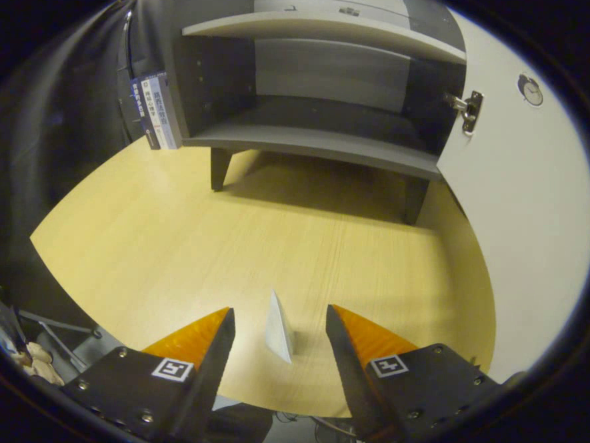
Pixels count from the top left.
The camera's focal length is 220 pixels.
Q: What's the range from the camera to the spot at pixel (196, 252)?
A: 272mm
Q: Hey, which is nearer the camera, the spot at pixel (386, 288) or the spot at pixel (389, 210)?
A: The spot at pixel (386, 288)
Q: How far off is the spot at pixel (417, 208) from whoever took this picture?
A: 289mm
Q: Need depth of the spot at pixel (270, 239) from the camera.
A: 286mm
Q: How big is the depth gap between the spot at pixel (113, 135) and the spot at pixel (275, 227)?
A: 256mm
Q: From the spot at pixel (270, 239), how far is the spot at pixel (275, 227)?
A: 23mm
